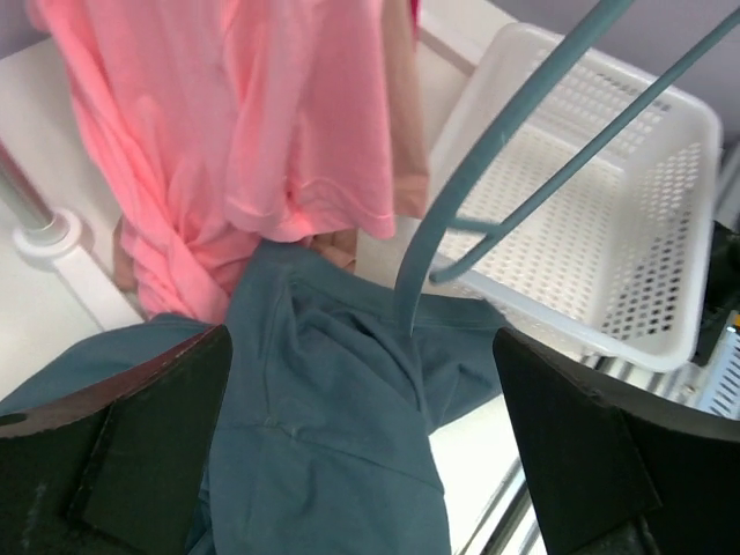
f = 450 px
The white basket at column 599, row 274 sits 19.9 inches from the camera.
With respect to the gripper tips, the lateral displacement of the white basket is 10.1 inches to the right.
